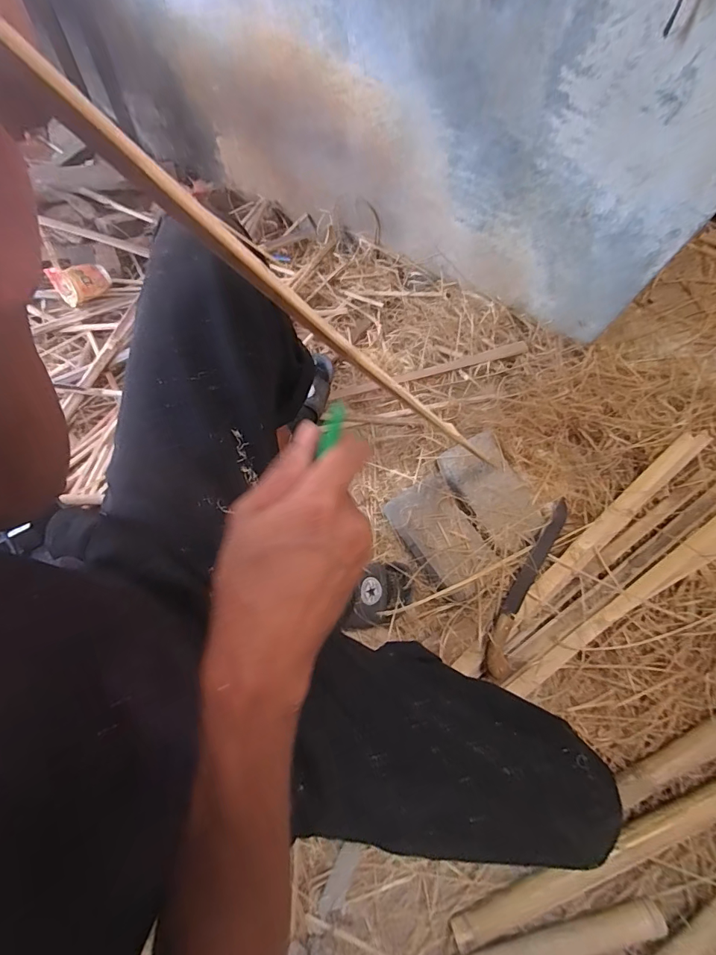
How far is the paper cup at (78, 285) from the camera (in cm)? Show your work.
Opposite edges: (52, 286), (112, 281)
Physical size ≈ 12.2 cm
Size in pixels = √((112 − 52)² + (286 − 281)²) = 60 px
Focal length ≈ 430 px
Distance from the camera = focal length × physical size ÷ size in pixels = 430 × 12.2 ÷ 60 = 87.4 cm
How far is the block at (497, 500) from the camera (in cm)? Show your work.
Opposite edges: (456, 446), (526, 544)
Physical size ≈ 21.7 cm
Size in pixels = √((526 − 456)² + (544 − 446)²) = 120 px
Distance from the camera = focal length × physical size ÷ size in pixels = 430 × 21.7 ÷ 120 = 77.8 cm
